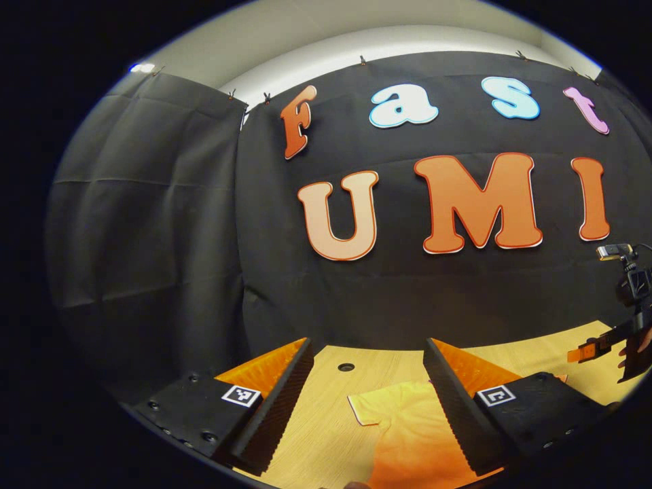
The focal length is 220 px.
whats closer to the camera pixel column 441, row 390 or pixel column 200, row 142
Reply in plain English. I'd say pixel column 441, row 390.
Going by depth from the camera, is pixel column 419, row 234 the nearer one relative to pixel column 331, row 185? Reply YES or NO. YES.
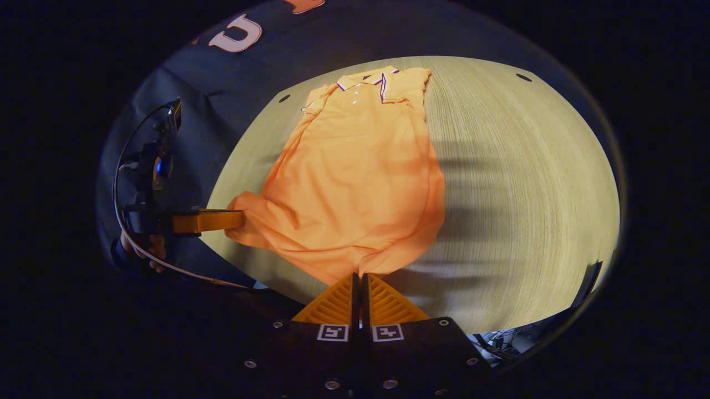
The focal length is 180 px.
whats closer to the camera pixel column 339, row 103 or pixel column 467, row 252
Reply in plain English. I'd say pixel column 467, row 252.
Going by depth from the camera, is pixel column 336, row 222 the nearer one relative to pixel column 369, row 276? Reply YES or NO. NO.
